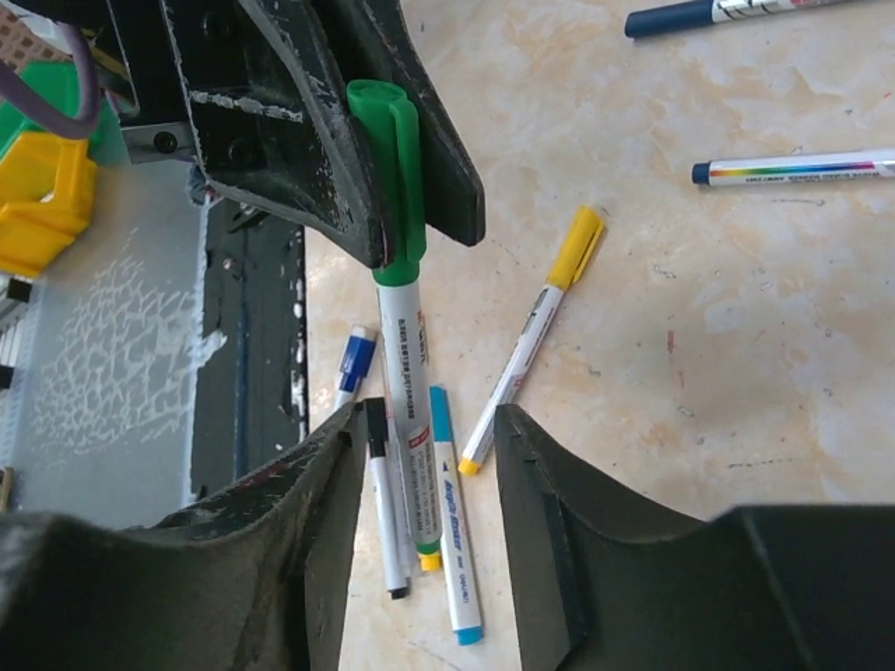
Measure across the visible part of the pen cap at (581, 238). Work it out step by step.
Actual size ≈ 3.9 cm
Edges: (559, 287), (594, 212)
Apparent size = √((594 - 559)² + (287 - 212)²) = 83 px
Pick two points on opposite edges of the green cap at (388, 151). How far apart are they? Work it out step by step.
Actual size ≈ 4.1 cm
Edges: (378, 81), (408, 283)
Apparent size = √((408 - 378)² + (283 - 81)²) = 204 px
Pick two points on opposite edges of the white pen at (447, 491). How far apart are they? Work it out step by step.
Actual size ≈ 12.1 cm
Edges: (433, 388), (469, 644)
Apparent size = √((469 - 433)² + (644 - 388)²) = 259 px
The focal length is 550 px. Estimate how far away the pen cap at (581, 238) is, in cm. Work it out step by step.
Depth = focal length × actual size / apparent size = 550 × 3.9 / 83 = 25.8 cm
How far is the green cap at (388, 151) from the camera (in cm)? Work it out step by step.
Depth = focal length × actual size / apparent size = 550 × 4.1 / 204 = 11.1 cm
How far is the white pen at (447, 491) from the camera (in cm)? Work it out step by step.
Depth = focal length × actual size / apparent size = 550 × 12.1 / 259 = 25.7 cm
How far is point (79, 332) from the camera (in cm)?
59.1
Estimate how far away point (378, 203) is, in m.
0.101
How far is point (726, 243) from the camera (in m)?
0.230
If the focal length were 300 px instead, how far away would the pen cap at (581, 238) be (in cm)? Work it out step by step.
Depth = focal length × actual size / apparent size = 300 × 3.9 / 83 = 14.1 cm
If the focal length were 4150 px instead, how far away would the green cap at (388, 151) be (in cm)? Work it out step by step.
Depth = focal length × actual size / apparent size = 4150 × 4.1 / 204 = 83.4 cm
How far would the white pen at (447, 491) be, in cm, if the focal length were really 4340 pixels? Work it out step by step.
Depth = focal length × actual size / apparent size = 4340 × 12.1 / 259 = 202.8 cm
